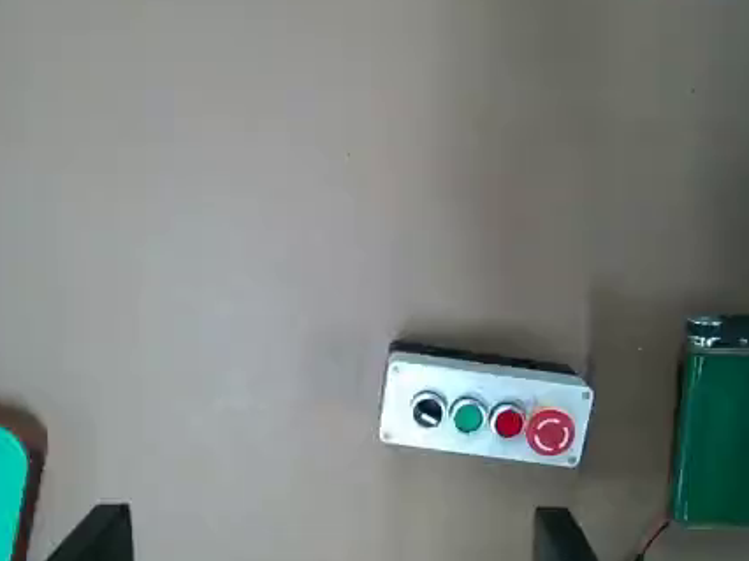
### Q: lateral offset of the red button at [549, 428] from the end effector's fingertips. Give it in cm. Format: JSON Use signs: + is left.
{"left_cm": -14.3}

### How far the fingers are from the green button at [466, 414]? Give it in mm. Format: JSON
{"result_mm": 409}

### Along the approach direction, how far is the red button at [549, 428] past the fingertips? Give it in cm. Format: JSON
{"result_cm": 38.5}

